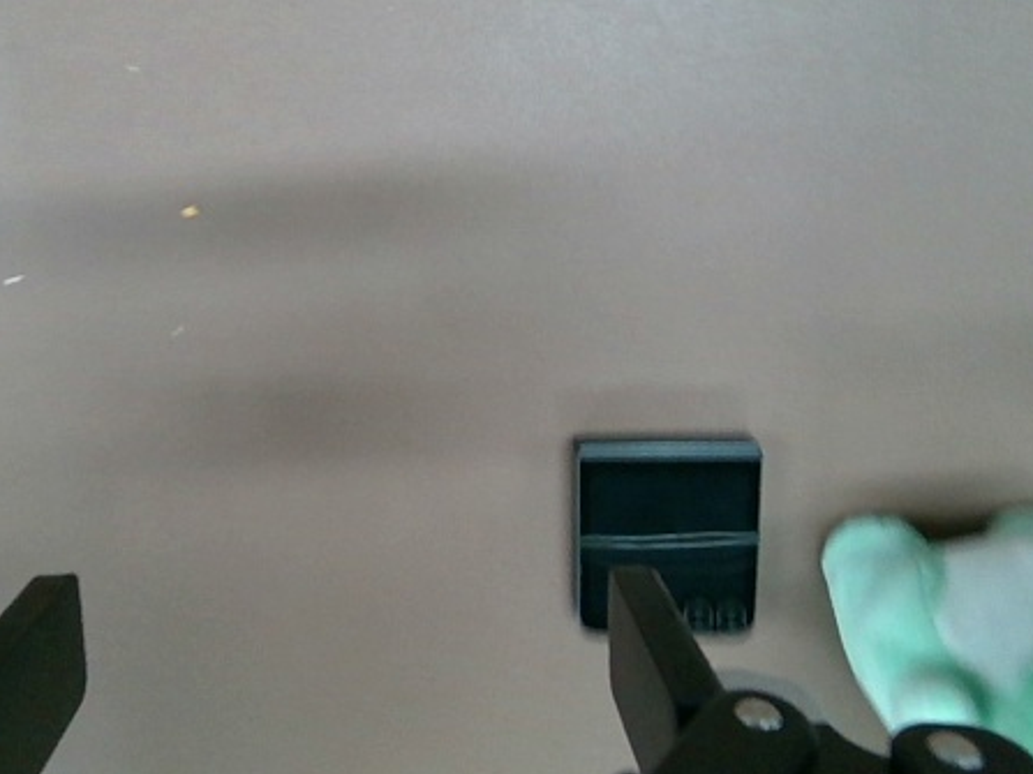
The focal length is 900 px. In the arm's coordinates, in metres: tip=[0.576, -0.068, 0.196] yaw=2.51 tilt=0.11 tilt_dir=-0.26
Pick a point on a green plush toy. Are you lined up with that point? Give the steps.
Green plush toy: pixel (1004, 631)
Going straight down, the gripper lands at: (427, 327)
Error right in the image ≈ 0.180 m
Error up in the image ≈ -0.068 m
Image right, in the arm's axes = (cos(yaw), sin(yaw)) = (cos(2.51), sin(2.51)) = (-0.807, 0.590)
Image up, in the arm's axes = (-sin(yaw), cos(yaw)) = (-0.590, -0.807)
Move = error right × image right + error up × image up = 0.180 × (-0.807, 0.590) + (-0.068) × (-0.590, -0.807) = (-0.105, 0.161) m
New position = tip + move = (0.576, -0.068) + (-0.105, 0.161) = (0.471, 0.093) m
Distance to move = √((-0.105)² + 0.161²) = 0.192 m
Lined up (within 0.02 m)? 0.192 ≥ 0.02, so no
